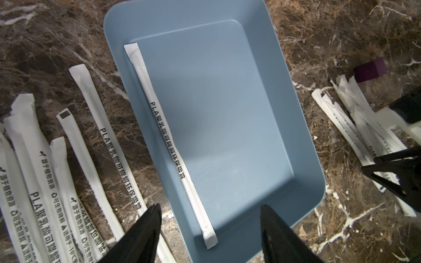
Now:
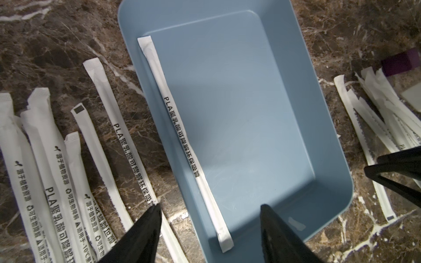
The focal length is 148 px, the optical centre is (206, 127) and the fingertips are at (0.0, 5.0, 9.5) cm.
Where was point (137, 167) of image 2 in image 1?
[123, 171]
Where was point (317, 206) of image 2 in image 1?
[294, 202]
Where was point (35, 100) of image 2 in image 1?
[19, 105]
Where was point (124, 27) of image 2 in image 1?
[109, 34]
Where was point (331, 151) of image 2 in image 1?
[306, 150]
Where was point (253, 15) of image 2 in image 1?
[236, 24]
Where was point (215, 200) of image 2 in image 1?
[200, 200]
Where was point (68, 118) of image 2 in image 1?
[54, 123]
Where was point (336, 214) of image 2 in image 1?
[310, 209]
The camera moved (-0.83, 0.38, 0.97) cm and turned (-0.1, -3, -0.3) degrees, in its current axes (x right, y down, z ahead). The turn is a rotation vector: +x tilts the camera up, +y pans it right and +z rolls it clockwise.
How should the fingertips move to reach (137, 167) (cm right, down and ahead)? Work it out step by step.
In image 1: (123, 171)
Lens distortion: small
Without the rotation = (123, 171) rotated by (0.1, 3, 0.3) degrees = (133, 169)
Parallax in x = 133 - 137 = -4 px, too small to triangulate
Depth by eye: about 15.6 cm
Right of the camera: about -7.3 cm
Down from the camera: about 4.0 cm
From the fingertips = (right, down, depth) - fingertips = (-7.3, 4.0, 15.6) - (0.0, 5.0, 9.5) = (-7.3, -1.0, 6.1) cm
Between the fingers? no
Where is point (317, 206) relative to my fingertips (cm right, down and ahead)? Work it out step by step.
In image 1: (294, 202)
Lens distortion: small
Without the rotation = (294, 202) rotated by (0.1, 3, 0.3) degrees = (304, 205)
Parallax in x = 304 - 317 = -13 px
Pixels from centre = 304 - 206 = 98 px
Depth = (focal length * move right - pixels from centre * move ahead) / parallax = (148 * (-0.83) - 98 * 0.97) / (-13) = (-122.84 - 95.06) / (-13) = -217.9 / (-13) = 16.8 cm
Right of the camera: about 12.7 cm
Down from the camera: about 8.4 cm
From the fingertips = (right, down, depth) - fingertips = (12.7, 8.4, 16.8) - (0.0, 5.0, 9.5) = (12.7, 3.4, 7.3) cm
Between the fingers? no
